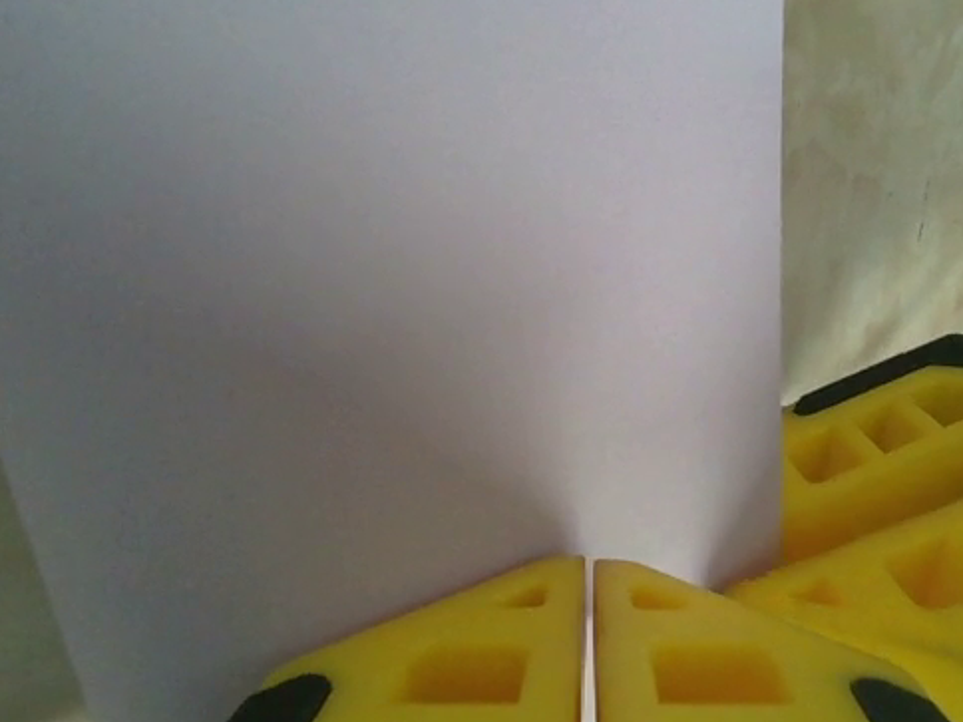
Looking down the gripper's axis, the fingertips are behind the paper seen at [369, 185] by 0.9 cm.
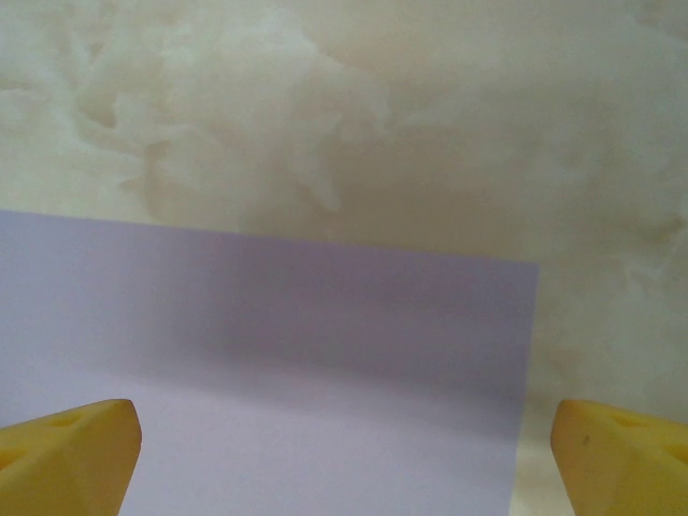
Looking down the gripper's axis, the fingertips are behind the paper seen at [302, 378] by 2.3 cm.
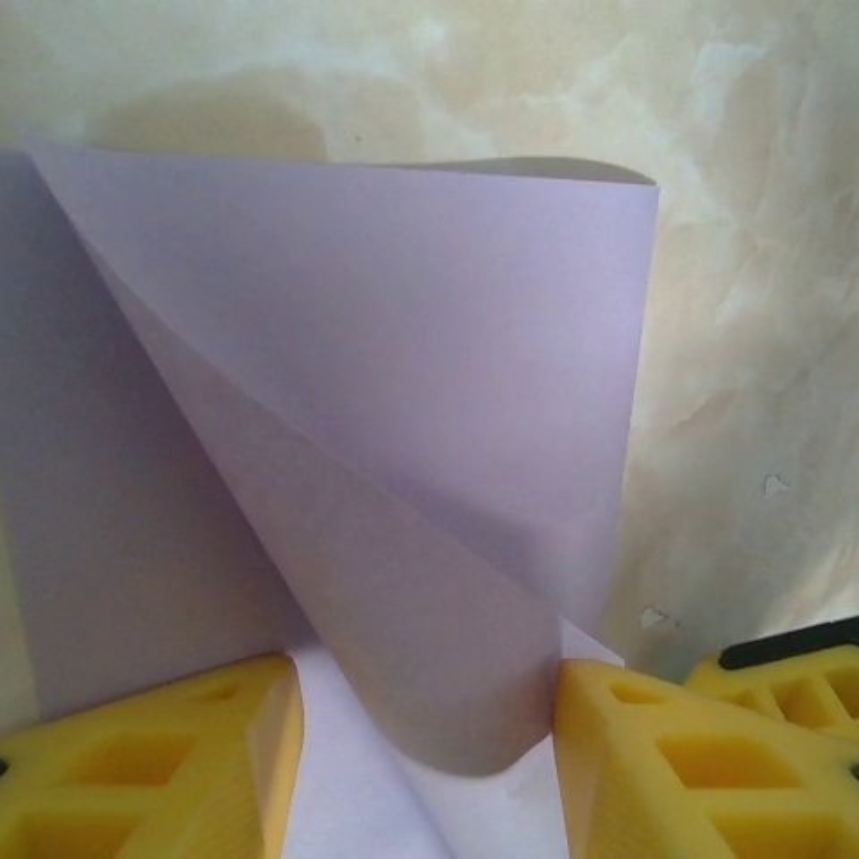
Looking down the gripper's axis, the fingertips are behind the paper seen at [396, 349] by 1.4 cm.
